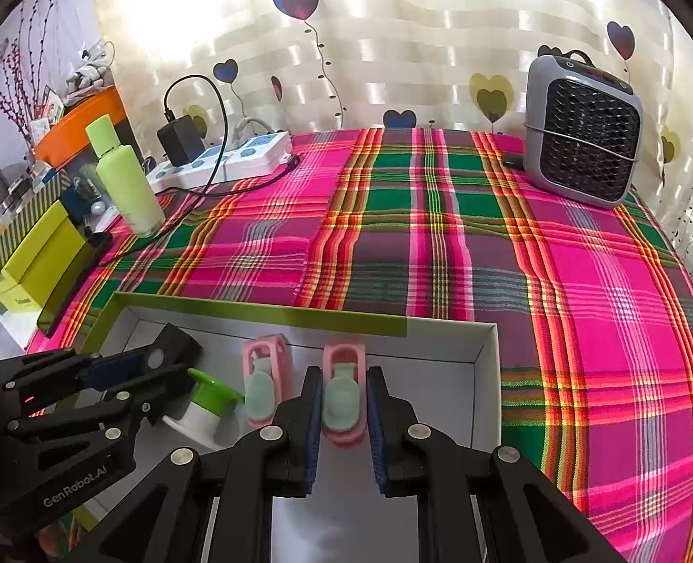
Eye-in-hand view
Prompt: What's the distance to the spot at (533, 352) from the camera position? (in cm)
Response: 12.8

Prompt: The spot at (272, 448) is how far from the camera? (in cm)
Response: 6.8

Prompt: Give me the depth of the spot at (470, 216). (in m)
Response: 0.206

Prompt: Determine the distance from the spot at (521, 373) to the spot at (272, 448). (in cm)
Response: 12.1

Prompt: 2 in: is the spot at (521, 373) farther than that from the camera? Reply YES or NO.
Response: YES

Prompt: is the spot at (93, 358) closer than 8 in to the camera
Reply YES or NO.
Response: YES

